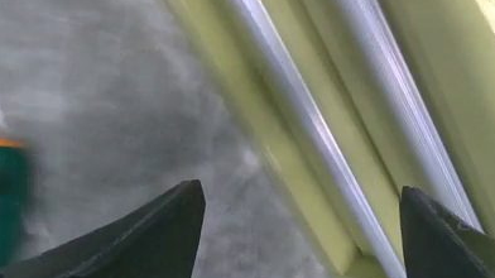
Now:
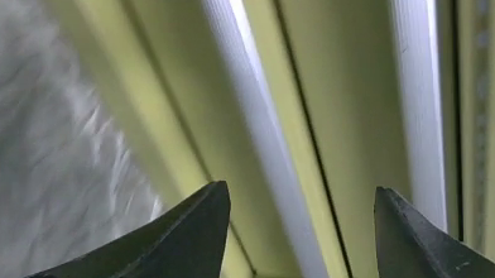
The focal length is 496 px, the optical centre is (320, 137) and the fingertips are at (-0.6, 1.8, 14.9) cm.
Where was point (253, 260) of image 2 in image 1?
[356, 241]
